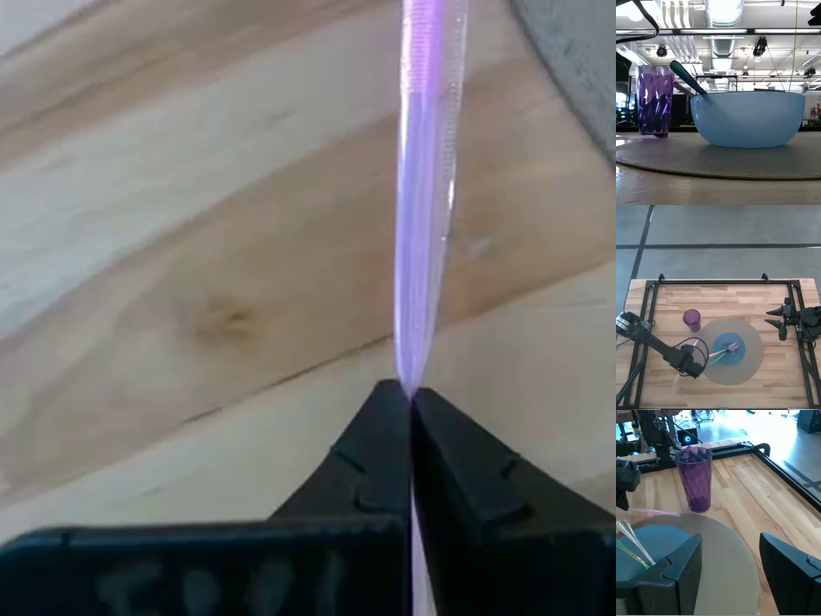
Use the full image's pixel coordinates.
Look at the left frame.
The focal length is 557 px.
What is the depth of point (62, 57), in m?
0.108
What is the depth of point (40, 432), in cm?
13.4
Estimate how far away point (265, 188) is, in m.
0.112
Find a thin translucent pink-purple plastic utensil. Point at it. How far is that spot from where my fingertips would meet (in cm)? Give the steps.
Where the fingertips would meet: at (415, 410), depth ≈ 11.0 cm
Thin translucent pink-purple plastic utensil: at (425, 188), depth ≈ 10.9 cm
Forward = object depth - fingertip depth = 10.9 - 11.0 = -0.1 cm
Right of the fingertips ≈ 0.2 cm
Down from the fingertips ≈ -4.3 cm
Distance = √(forward² + right² + down²) = √((-0.1)² + 0.2² + (-4.3)²) = 4.3 cm
